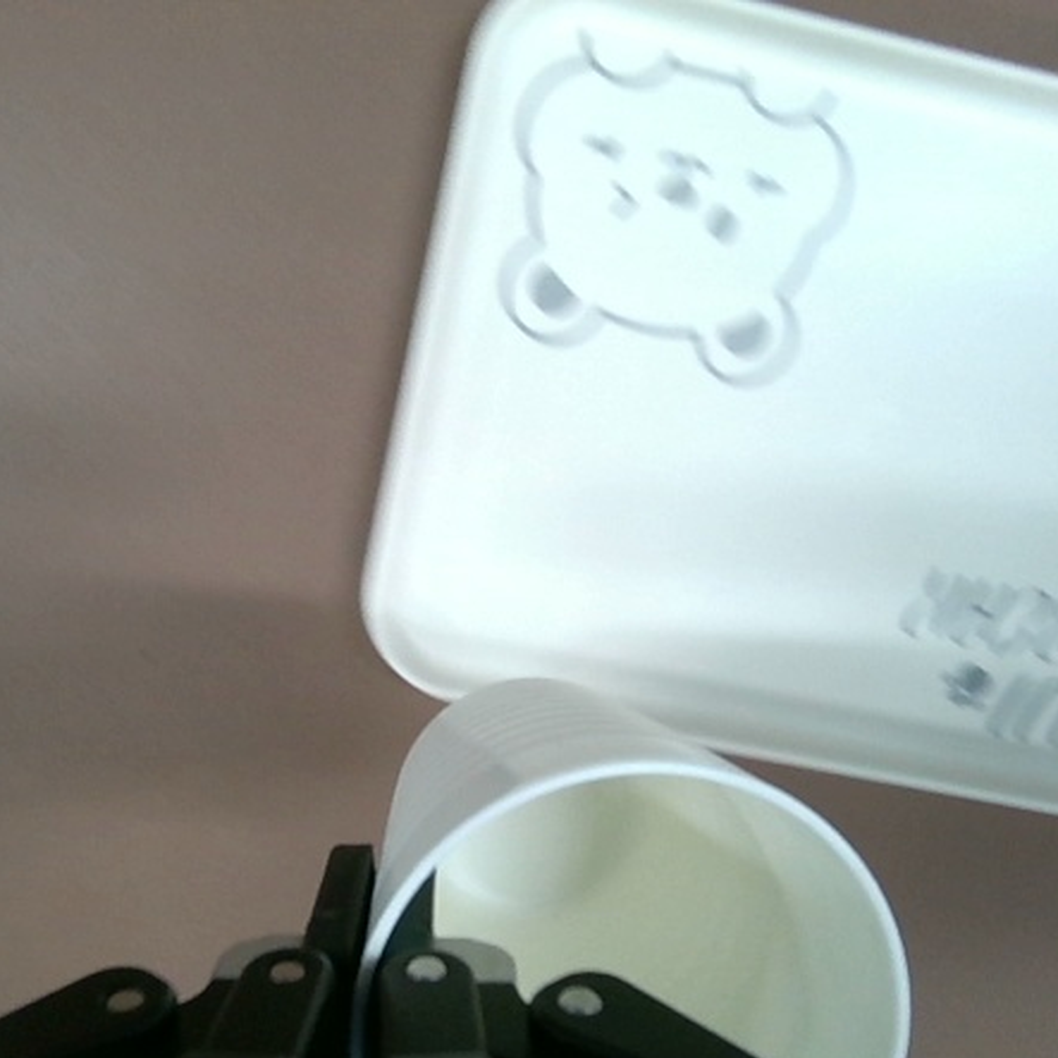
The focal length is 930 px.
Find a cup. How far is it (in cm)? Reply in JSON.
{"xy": [586, 841], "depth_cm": 20.4}
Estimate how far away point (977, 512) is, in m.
0.30
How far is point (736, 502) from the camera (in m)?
0.30
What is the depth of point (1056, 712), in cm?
31.8
